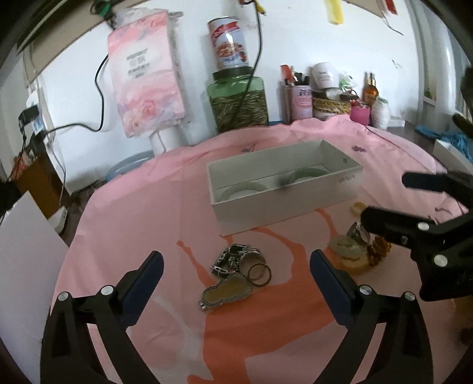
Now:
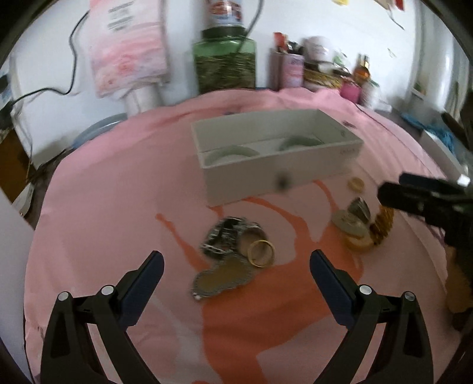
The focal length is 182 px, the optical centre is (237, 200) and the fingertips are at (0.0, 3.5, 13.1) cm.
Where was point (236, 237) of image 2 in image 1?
[239, 260]
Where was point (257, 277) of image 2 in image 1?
[255, 293]
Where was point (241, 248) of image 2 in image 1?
[243, 269]
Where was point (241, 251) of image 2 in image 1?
[242, 272]
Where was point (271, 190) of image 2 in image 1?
[276, 220]
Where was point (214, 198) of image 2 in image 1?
[226, 229]
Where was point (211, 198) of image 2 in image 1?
[223, 229]
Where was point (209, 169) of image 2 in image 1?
[216, 206]
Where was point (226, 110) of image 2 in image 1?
[242, 147]
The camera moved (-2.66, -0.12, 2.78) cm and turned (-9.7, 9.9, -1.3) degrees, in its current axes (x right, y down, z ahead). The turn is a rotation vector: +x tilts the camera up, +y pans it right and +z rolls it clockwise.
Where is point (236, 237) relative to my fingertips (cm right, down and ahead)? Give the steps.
Same point in image 1: (239, 260)
Lens distortion: small
Without the rotation = (239, 260) rotated by (9.7, -9.9, 1.3) degrees = (207, 228)
Parallax in x = 207 - 236 = -29 px
Pixels from centre = 207 - 237 = -30 px
Depth = (focal length × move right - pixels from centre × move ahead) / parallax = (182 × (-2.66) - (-30) × 2.78) / (-29) = (-484.12 - (-83.4)) / (-29) = -400.72 / (-29) = 13.8 cm
Right of the camera = (x - centre x) × depth / focal length = (236 - 237) × 13.8 / 182 = -0.1 cm
Down from the camera = (y - centre y) × depth / focal length = (237 - 200) × 13.8 / 182 = 2.8 cm
Offset = (right, down, depth) - fingertips = (-0.1, 2.8, 13.8) - (0.0, 3.5, 13.1) = (-0.1, -0.7, 0.7) cm
If I closed now, would that point be between the fingertips? maybe
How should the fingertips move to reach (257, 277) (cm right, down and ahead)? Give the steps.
Same point in image 1: (255, 293)
Lens distortion: large, but it mostly cancels out here
Without the rotation = (255, 293) rotated by (9.7, -9.9, 1.3) degrees = (222, 257)
Parallax in x = 222 - 257 = -35 px
Pixels from centre = 222 - 237 = -15 px
Depth = (focal length × move right - pixels from centre × move ahead) / parallax = (182 × (-2.66) - (-15) × 2.78) / (-35) = (-484.12 - (-41.7)) / (-35) = -442.42 / (-35) = 12.6 cm
Right of the camera ≈ 1.5 cm
Down from the camera ≈ 5.7 cm
Offset = (right, down, depth) - fingertips = (1.5, 5.7, 12.6) - (0.0, 3.5, 13.1) = (1.5, 2.2, -0.5) cm
If I closed now, would that point be between the fingertips? no
